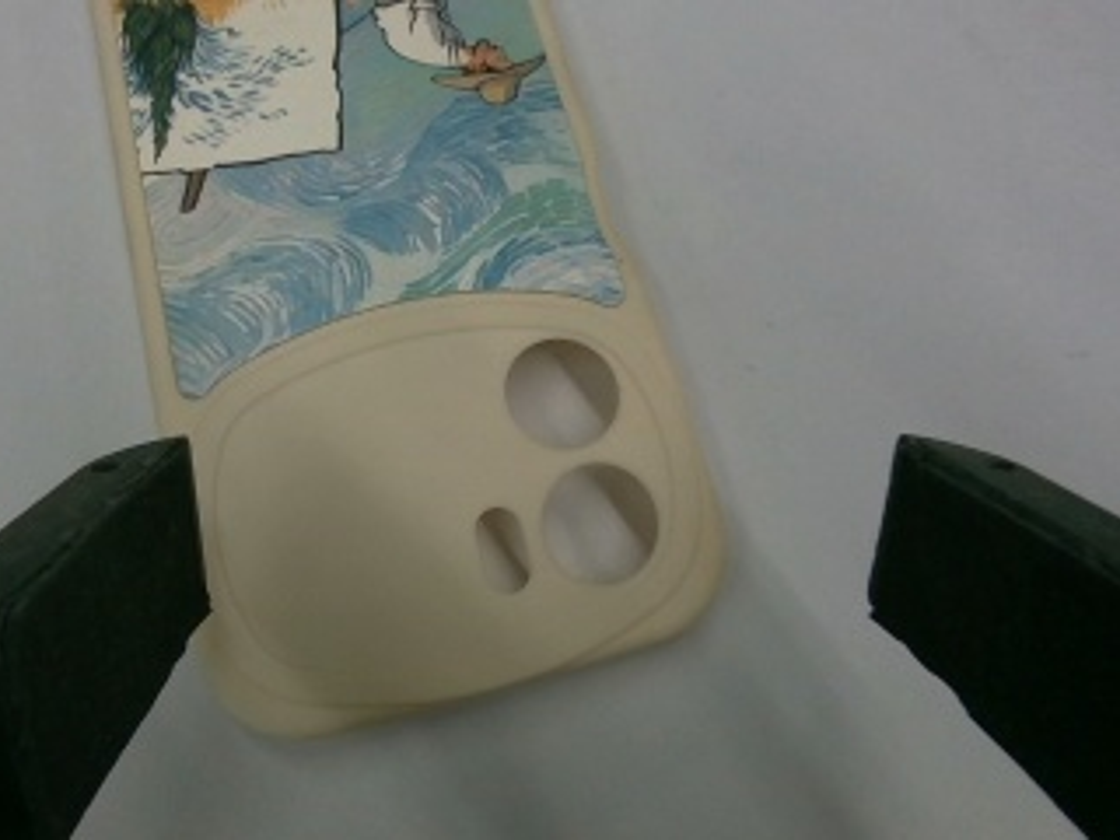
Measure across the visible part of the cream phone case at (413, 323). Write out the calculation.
Real span ≈ 8.5 cm
Edges: (153, 379), (639, 275)
Span in the image = √((639 − 153)² + (379 − 275)²) = 497 px
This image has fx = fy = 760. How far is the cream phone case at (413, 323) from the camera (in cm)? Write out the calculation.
Depth = focal length × real span ÷ span in the image = 760 × 8.5 ÷ 497 = 13.0 cm
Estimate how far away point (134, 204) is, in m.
0.136
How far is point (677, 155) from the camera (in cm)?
14.8
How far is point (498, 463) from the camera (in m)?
0.123
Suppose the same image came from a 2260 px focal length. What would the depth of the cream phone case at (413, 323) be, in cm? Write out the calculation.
Depth = focal length × real span ÷ span in the image = 2260 × 8.5 ÷ 497 = 38.7 cm
